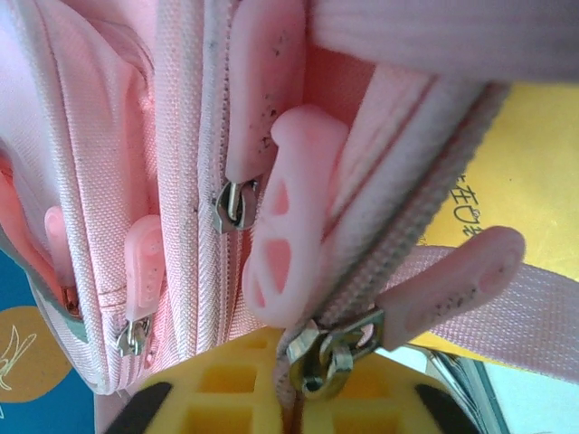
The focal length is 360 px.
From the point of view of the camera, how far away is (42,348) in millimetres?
626

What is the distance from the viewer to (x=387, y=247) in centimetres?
6.2

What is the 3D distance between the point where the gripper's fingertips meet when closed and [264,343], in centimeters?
1.6

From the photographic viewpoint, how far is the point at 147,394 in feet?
0.20

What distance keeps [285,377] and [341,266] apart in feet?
0.07

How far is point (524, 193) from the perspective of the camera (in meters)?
0.14

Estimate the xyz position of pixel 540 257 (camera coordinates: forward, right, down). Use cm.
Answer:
(14.4, 10.3, 1.6)

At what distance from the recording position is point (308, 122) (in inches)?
2.66

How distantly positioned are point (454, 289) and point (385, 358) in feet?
0.07

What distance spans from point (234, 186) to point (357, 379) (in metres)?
0.05

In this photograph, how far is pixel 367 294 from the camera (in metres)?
0.07

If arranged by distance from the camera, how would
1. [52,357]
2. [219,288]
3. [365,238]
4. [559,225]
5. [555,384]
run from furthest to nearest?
[52,357]
[555,384]
[559,225]
[219,288]
[365,238]

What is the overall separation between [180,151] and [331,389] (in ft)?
0.20

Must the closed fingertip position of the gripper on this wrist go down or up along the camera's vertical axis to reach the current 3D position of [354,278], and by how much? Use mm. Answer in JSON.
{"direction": "up", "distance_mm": 22}

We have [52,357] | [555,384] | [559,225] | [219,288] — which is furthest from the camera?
[52,357]

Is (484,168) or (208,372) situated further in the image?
(484,168)

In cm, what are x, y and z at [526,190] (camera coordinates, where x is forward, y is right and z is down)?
(13.5, 9.2, -1.0)

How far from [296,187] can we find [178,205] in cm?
4.1

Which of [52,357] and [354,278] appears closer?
[354,278]

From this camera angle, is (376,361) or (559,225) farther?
(559,225)

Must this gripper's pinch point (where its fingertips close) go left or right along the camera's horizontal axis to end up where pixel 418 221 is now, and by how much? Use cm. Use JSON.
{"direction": "right", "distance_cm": 2.1}

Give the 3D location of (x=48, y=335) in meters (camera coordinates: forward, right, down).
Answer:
(0.635, -0.432, 0.215)

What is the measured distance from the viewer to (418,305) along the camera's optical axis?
0.227 ft

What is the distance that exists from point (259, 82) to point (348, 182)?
0.03 m

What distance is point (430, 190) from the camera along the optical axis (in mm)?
58

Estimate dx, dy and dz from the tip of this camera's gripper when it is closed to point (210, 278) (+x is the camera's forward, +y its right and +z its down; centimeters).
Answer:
(0.7, -2.3, -1.6)

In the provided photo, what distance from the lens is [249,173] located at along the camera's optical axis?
80 mm
